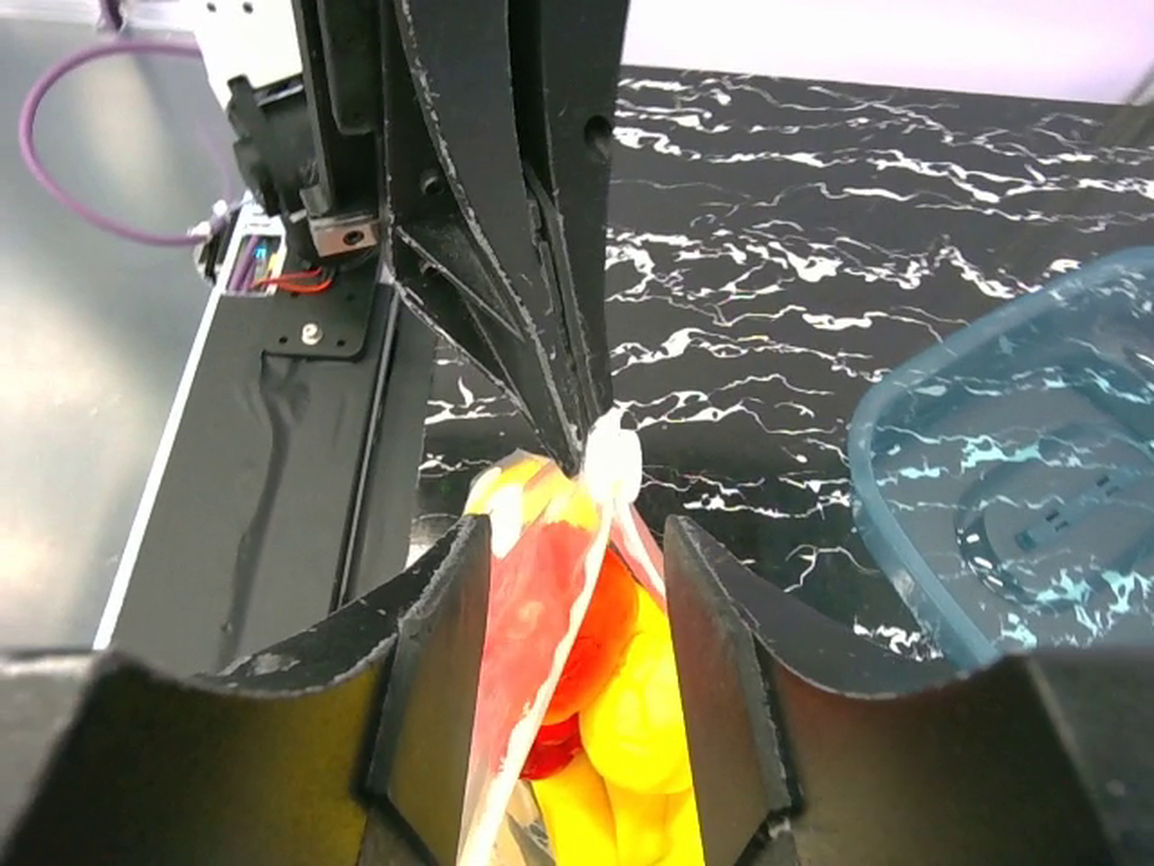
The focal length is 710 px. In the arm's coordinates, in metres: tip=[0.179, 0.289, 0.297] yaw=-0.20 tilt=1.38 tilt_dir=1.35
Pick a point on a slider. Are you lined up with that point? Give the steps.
Slider: pixel (610, 460)
Going straight down, the gripper lands at: (534, 719)
Error right in the image ≈ 0.008 m
Error up in the image ≈ 0.019 m
Image right, in the arm's axes = (cos(yaw), sin(yaw)) = (cos(-0.20), sin(-0.20)) = (0.980, -0.199)
Image up, in the arm's axes = (-sin(yaw), cos(yaw)) = (0.199, 0.980)
Move = error right × image right + error up × image up = 0.008 × (0.980, -0.199) + 0.019 × (0.199, 0.980) = (0.012, 0.017) m
New position = tip + move = (0.179, 0.289) + (0.012, 0.017) = (0.191, 0.306) m
Distance to move = √(0.012² + 0.017²) = 0.021 m
Lined up (within 0.02 m)? 0.021 ≥ 0.02, so no
